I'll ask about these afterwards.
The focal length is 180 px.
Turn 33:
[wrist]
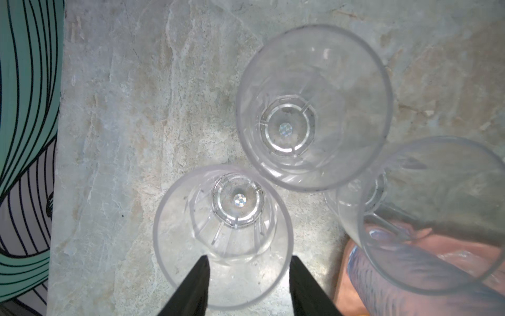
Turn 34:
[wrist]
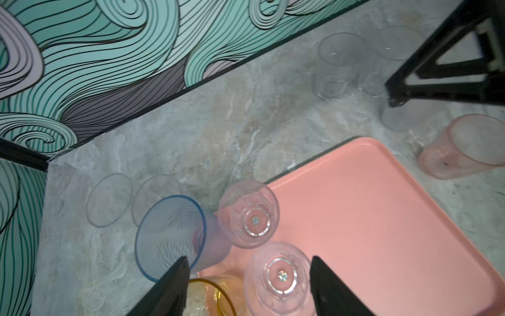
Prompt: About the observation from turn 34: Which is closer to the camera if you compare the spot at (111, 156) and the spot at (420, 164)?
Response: the spot at (420, 164)

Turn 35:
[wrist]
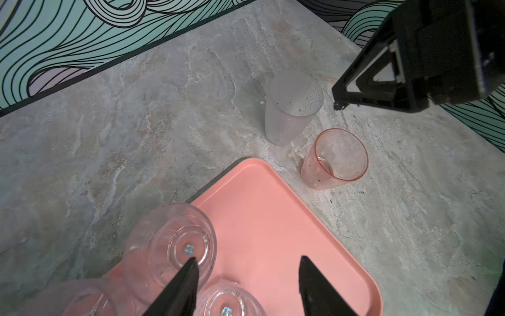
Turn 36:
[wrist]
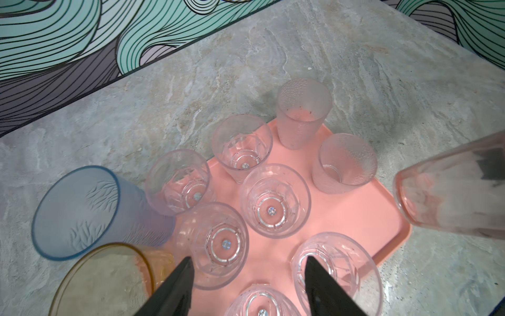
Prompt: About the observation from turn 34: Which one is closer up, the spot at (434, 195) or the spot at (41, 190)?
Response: the spot at (434, 195)

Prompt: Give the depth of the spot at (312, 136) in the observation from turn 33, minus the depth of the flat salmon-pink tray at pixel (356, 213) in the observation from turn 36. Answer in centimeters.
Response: -10.1 centimeters

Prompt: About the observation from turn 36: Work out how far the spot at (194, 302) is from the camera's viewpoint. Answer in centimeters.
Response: 25.0 centimeters

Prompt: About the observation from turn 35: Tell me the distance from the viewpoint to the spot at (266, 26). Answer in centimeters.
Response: 44.8 centimeters

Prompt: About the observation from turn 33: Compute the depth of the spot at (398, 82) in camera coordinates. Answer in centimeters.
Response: 17.3 centimeters

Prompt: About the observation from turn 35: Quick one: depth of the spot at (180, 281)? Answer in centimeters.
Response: 7.4 centimeters

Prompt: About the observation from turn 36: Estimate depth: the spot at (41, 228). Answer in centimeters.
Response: 16.7 centimeters

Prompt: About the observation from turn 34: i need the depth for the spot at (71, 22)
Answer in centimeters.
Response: 32.8 centimeters

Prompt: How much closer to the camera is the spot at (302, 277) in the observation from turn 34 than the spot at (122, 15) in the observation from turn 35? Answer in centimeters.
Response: 8.4 centimeters

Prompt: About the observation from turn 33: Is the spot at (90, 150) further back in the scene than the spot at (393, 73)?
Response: yep

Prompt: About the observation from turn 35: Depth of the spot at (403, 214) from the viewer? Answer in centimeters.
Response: 29.4 centimeters

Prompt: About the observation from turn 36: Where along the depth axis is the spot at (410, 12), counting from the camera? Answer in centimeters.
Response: 51.3 centimeters

